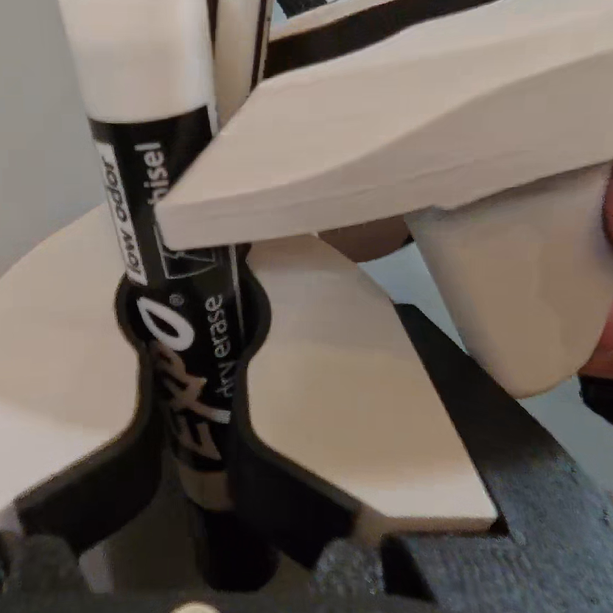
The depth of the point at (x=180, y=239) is 2.9 inches.
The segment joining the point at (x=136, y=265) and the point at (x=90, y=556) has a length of 3.6 inches.
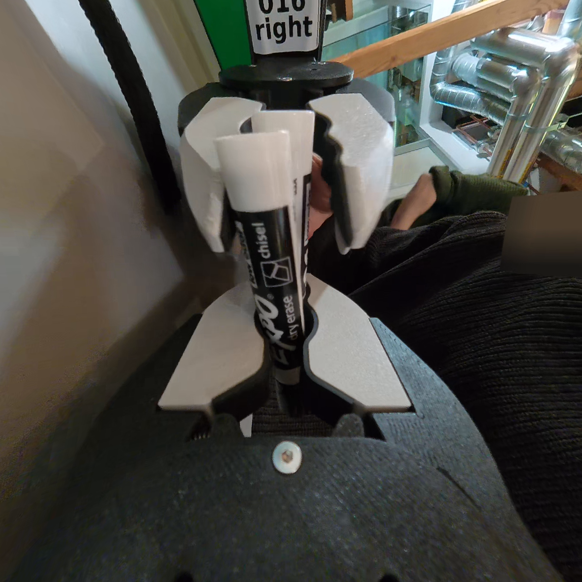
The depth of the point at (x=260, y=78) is 4.8 inches.
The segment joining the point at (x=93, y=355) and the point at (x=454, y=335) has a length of 10.8 inches.
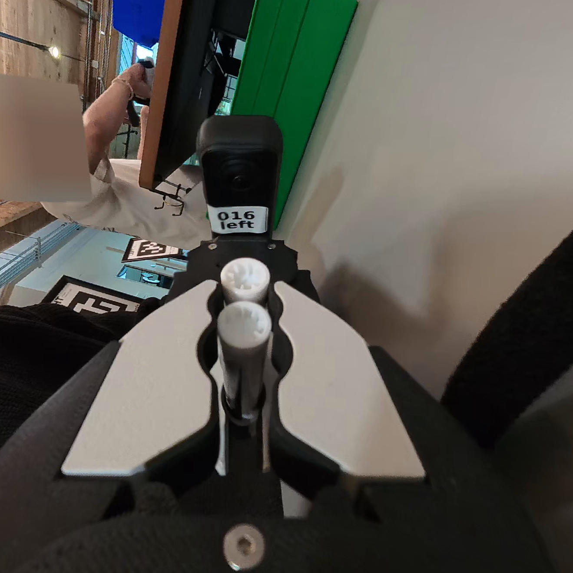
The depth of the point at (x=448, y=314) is 5.4 inches.
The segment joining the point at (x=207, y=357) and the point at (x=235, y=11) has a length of 33.3 inches.
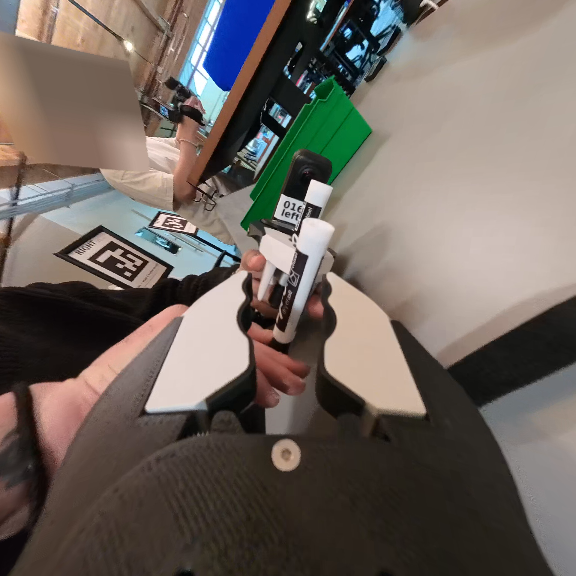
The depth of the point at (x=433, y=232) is 7.6 inches.
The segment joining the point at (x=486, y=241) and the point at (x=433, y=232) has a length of 1.7 inches.
